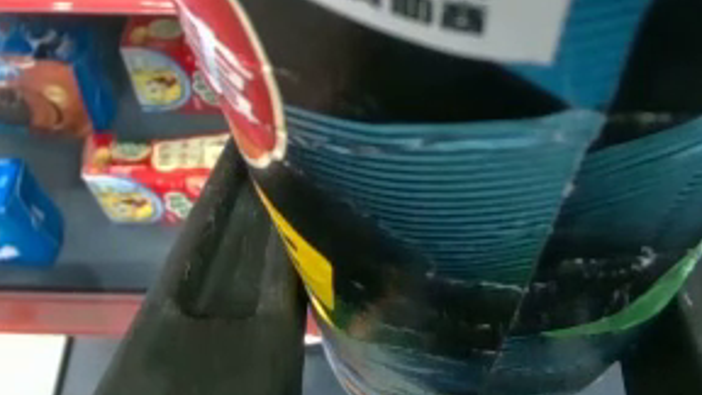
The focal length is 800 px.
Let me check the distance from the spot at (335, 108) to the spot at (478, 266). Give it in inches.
0.8
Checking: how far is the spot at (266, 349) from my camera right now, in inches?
3.1
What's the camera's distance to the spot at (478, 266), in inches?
2.6
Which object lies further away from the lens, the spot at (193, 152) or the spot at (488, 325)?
spot at (193, 152)
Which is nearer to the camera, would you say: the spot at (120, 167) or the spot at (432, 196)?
spot at (432, 196)
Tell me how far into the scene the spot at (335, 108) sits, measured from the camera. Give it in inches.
2.1
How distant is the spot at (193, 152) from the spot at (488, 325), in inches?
22.3
